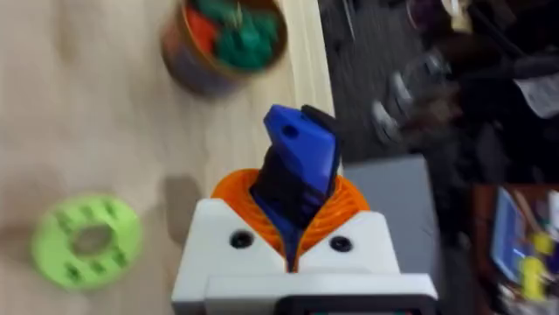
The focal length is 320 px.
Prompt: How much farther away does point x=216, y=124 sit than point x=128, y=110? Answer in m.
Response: About 0.064 m.

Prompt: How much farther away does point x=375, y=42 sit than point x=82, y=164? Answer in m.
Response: About 2.044 m.

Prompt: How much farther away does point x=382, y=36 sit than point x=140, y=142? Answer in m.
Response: About 2.075 m.

